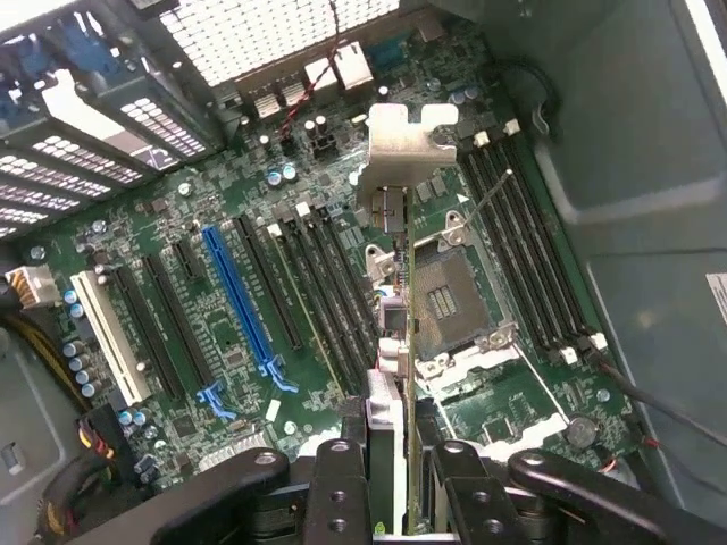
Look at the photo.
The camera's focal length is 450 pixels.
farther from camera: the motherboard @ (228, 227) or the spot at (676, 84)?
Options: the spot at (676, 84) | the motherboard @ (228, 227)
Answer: the motherboard @ (228, 227)
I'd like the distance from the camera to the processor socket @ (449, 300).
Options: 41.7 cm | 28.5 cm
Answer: 28.5 cm
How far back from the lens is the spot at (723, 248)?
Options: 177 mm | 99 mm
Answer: 177 mm
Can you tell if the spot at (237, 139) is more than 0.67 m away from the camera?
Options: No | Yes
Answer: No
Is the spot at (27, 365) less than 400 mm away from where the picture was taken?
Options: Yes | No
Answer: Yes
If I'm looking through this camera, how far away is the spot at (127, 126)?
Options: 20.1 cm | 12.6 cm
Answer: 20.1 cm
